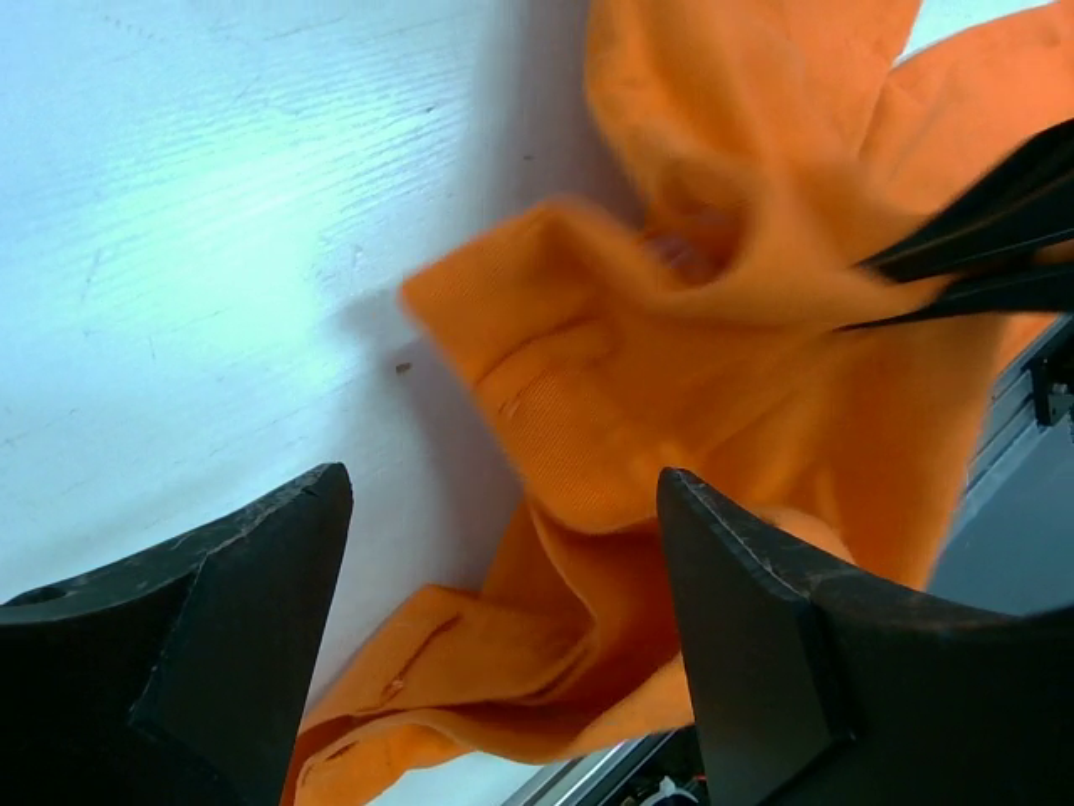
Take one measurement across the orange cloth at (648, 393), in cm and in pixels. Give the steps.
True size ≈ 16.9 cm
Edge pixels: (440, 345), (964, 468)
Apparent size = √((964 - 440)² + (468 - 345)²) = 538 px
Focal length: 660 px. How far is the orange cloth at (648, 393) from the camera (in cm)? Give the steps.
Depth = focal length × true size / apparent size = 660 × 16.9 / 538 = 20.7 cm
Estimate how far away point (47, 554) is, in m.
0.21
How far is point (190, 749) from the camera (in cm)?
8.2
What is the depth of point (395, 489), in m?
0.27
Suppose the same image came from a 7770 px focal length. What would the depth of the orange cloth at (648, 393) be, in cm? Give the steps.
Depth = focal length × true size / apparent size = 7770 × 16.9 / 538 = 244.1 cm
